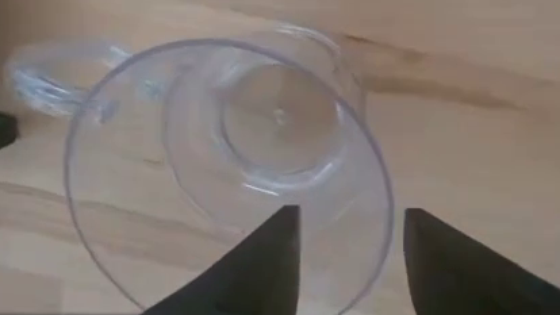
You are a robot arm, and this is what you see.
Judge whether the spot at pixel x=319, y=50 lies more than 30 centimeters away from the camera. no
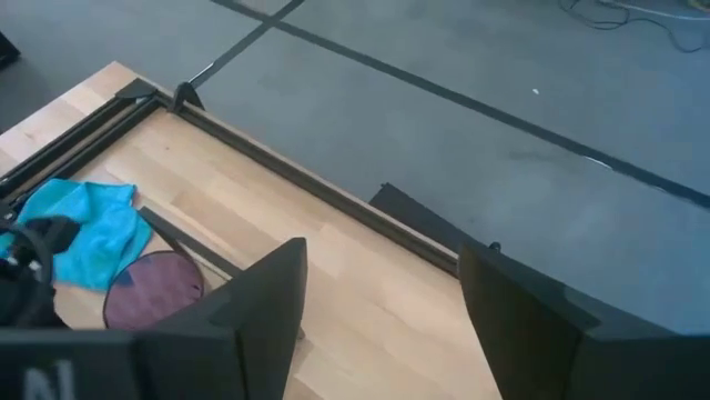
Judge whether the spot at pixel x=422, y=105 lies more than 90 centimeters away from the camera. yes
